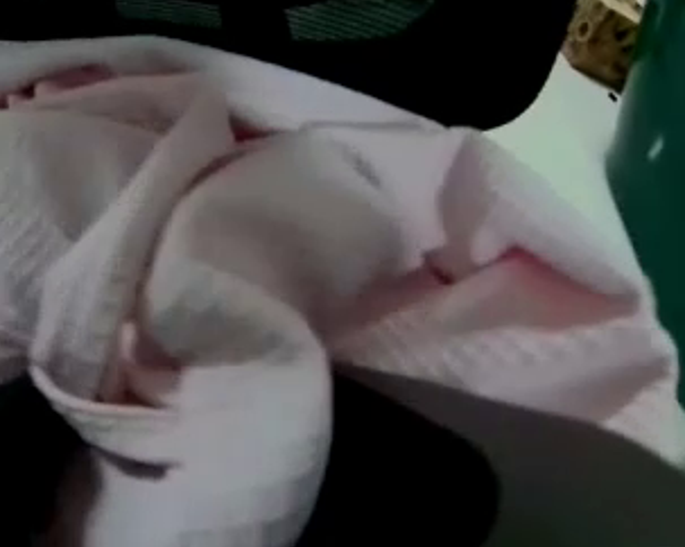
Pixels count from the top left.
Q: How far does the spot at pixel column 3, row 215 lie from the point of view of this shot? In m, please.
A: 0.066 m
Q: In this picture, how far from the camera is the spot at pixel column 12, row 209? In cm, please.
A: 6.7 cm
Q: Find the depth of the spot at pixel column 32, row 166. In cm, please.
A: 6.9 cm
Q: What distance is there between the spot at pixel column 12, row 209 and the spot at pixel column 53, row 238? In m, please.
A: 0.017 m
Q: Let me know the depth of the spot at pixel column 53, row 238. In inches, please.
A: 2.9 in
